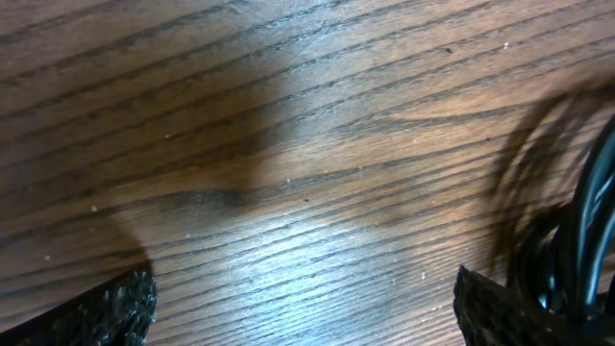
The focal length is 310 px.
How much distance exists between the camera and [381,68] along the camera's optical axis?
9.4cm

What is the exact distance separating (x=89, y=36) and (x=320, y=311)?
0.112 meters

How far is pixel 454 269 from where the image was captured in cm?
12.8

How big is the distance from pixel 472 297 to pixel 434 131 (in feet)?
0.172

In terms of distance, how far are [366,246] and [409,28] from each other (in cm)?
7.3

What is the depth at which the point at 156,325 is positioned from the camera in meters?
0.103

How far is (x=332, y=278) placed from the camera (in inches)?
4.50

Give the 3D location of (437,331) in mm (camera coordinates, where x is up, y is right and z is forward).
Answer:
(-70, 57, 138)

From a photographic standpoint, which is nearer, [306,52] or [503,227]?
[306,52]

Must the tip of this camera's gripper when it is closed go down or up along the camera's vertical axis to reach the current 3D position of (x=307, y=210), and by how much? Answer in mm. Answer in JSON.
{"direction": "up", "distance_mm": 22}

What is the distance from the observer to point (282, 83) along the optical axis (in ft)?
0.290

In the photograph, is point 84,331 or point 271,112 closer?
point 84,331

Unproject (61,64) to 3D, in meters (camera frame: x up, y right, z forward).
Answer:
(0.026, -0.060, 0.075)

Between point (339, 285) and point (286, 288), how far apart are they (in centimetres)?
2.0

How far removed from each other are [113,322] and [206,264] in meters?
0.029

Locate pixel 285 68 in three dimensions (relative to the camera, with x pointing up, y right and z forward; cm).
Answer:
(2.9, -0.6, 8.8)

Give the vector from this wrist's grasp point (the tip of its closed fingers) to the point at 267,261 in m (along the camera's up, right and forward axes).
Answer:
(0.004, -0.013, 0.010)

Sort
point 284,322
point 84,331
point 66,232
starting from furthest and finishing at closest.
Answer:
1. point 284,322
2. point 66,232
3. point 84,331

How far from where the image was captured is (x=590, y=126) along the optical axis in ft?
0.400

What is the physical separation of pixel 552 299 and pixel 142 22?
0.171m

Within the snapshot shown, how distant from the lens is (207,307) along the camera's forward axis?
10.5cm

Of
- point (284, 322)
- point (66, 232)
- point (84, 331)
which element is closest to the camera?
point (84, 331)

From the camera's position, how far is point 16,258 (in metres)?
0.086

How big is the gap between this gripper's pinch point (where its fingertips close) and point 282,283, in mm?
17

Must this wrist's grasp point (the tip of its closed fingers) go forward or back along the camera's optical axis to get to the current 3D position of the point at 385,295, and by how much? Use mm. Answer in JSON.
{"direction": "forward", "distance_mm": 28}

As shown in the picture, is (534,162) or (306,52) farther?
(534,162)

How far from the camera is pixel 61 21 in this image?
7.2 cm
